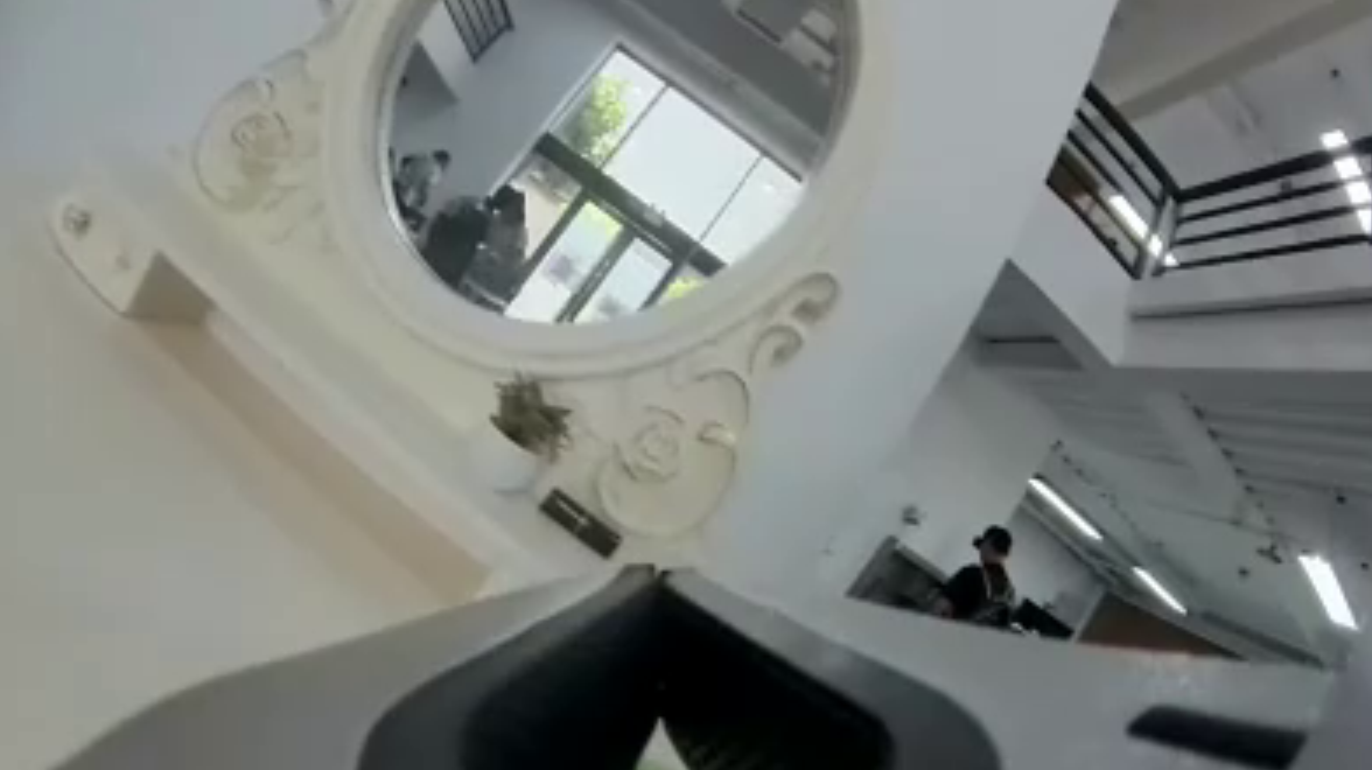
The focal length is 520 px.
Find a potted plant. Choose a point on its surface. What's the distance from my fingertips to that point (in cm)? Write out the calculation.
Where the fingertips would meet: at (693, 556), depth ≈ 11.0 cm
Potted plant: at (526, 435), depth ≈ 40.0 cm
Ahead = object depth − fingertip depth = 40.0 − 11.0 = 29.0 cm
Right of the fingertips ≈ -11.0 cm
Down from the fingertips ≈ 4.2 cm
Distance = √(ahead² + right² + down²) = √(29.0² + (-11.0)² + 4.2²) = 31.3 cm
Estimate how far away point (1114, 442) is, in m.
3.24
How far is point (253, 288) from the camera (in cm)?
44.3
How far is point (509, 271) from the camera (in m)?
0.51
